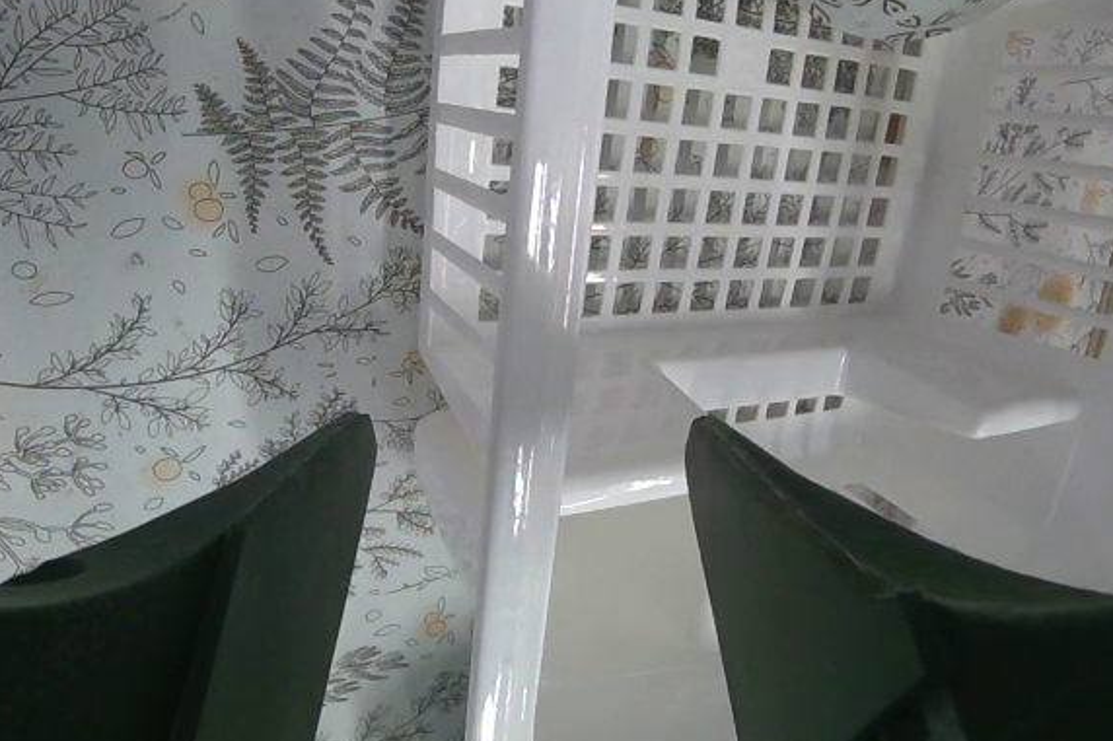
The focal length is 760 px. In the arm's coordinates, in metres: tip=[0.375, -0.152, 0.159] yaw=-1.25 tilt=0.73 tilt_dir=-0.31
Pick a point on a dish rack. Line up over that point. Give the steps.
Dish rack: pixel (872, 251)
Where the gripper would land: (525, 424)
Offset right in the image ≈ 0.262 m
Offset up in the image ≈ -0.014 m (measured parallel to the ground, though from here the point appears above the landing spot)
Image right, in the arm's axes = (cos(yaw), sin(yaw)) = (cos(-1.25), sin(-1.25)) = (0.315, -0.949)
Image up, in the arm's axes = (-sin(yaw), cos(yaw)) = (0.949, 0.315)
Move = offset right * image right + offset up * image up = 0.262 * (0.315, -0.949) + (-0.014) * (0.949, 0.315) = (0.069, -0.253) m
New position = tip + move = (0.375, -0.152) + (0.069, -0.253) = (0.444, -0.405) m
Length of the move = sqrt(0.069^2 + (-0.253)^2) = 0.262 m
Lined up already (within 0.02 m)? 0.262 >= 0.02, so no
